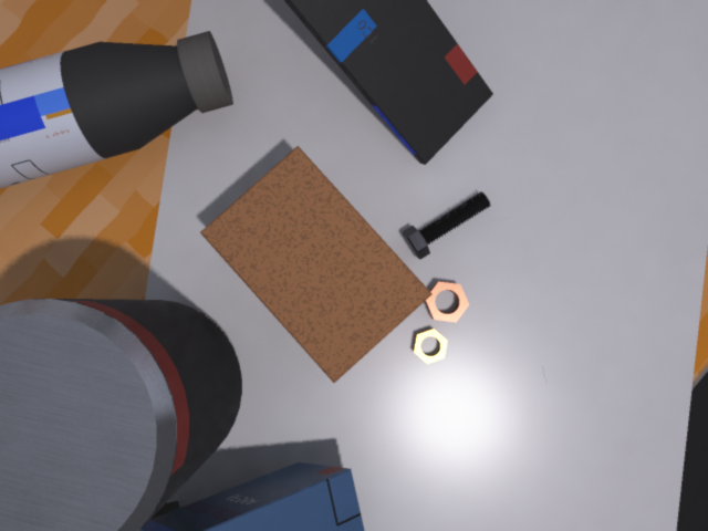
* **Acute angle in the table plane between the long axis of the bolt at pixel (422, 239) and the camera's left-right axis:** 32°
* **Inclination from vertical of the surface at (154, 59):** 64°
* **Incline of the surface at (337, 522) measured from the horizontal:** 37°
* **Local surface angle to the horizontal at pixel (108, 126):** 48°
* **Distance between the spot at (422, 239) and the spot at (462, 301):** 3 cm
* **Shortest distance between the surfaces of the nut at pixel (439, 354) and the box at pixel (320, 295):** 1 cm
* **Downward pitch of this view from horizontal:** 87°
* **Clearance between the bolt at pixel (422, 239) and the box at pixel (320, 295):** 1 cm
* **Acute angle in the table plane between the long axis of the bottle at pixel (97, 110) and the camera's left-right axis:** 16°
